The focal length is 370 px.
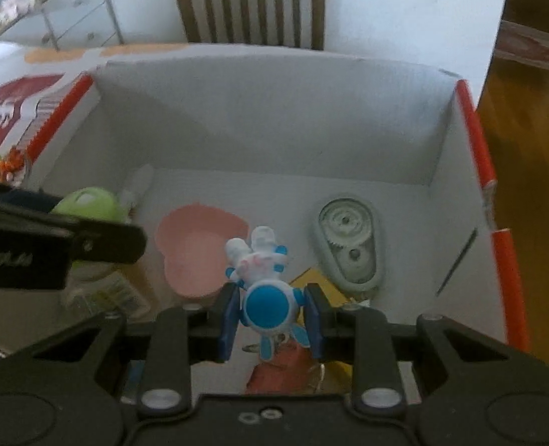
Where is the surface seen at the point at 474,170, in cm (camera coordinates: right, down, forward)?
(10.6, -2.7, 17.7)

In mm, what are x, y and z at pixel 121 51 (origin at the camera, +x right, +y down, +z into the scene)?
(-234, -259, 493)

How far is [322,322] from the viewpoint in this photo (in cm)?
10.4

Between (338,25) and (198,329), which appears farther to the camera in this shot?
(338,25)

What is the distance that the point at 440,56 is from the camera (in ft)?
3.292

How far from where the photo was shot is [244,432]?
51mm

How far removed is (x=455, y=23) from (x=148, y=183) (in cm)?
103.1

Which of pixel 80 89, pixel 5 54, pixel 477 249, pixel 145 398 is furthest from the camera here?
pixel 5 54

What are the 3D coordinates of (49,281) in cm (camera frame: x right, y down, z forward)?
(-6.9, 1.9, 9.9)

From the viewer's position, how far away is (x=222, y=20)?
103.2cm

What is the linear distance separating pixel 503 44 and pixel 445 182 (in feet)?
7.682

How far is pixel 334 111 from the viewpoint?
10.02 inches

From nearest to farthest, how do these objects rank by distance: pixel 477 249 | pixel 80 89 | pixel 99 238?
pixel 99 238, pixel 477 249, pixel 80 89

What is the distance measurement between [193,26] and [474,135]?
1.074m

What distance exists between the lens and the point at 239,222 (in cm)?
26.0

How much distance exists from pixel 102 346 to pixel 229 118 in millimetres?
228

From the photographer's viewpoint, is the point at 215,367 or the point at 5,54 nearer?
the point at 215,367

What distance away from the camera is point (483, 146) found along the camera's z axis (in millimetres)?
172

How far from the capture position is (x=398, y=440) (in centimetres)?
4.8

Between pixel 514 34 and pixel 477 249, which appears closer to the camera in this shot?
pixel 477 249

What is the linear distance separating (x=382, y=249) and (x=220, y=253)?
4.35 inches

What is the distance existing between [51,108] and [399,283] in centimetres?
44.5

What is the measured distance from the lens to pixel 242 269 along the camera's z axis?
14.4 cm
